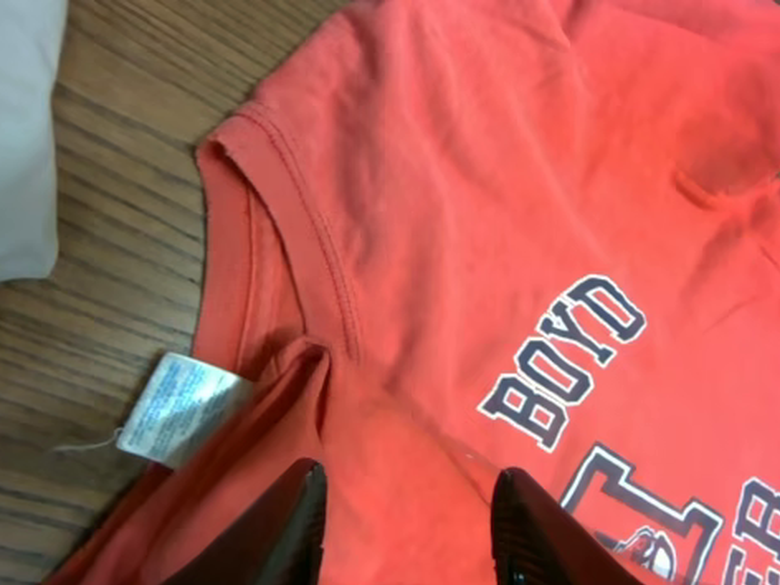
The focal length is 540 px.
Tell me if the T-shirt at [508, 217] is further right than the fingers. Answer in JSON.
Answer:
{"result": true}
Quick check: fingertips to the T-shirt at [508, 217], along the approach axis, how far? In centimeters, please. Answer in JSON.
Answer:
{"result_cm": 15.3}
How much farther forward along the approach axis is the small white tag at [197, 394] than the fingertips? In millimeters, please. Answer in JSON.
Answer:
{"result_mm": 66}
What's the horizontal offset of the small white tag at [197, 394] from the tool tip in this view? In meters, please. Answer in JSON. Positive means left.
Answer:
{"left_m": 0.067}
